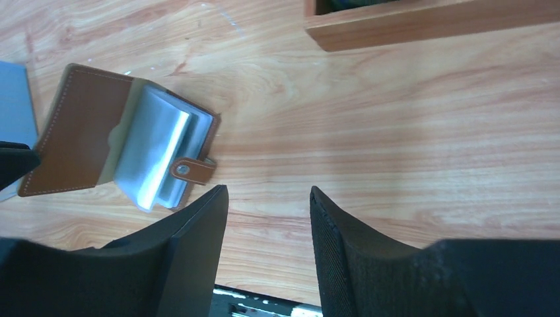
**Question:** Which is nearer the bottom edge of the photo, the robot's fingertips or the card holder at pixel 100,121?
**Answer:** The robot's fingertips are closer to the bottom edge than the card holder at pixel 100,121.

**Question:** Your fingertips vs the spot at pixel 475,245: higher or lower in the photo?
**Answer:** In the photo, the fingertips appear higher than the spot at pixel 475,245.

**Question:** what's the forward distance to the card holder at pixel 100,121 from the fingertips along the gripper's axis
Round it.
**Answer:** It's 8cm.

